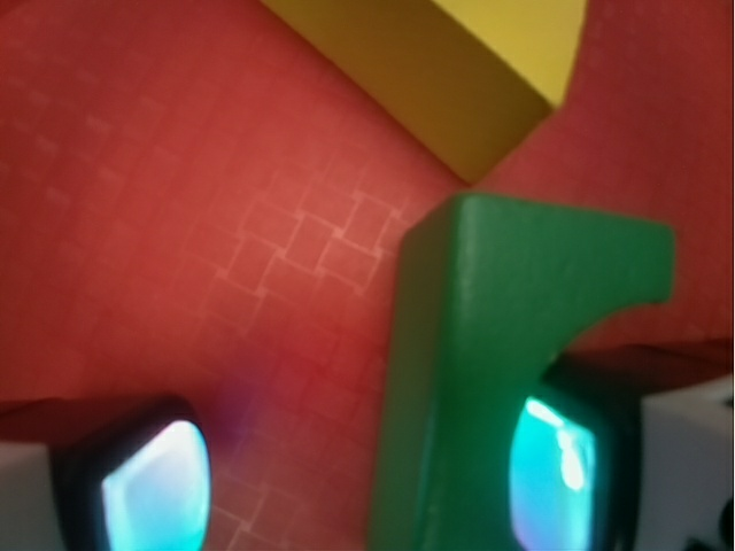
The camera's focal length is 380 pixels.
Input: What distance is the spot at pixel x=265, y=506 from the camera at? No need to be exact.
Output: 8 centimetres
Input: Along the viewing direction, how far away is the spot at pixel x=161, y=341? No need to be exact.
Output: 8 centimetres
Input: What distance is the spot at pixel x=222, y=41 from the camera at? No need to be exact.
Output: 8 centimetres
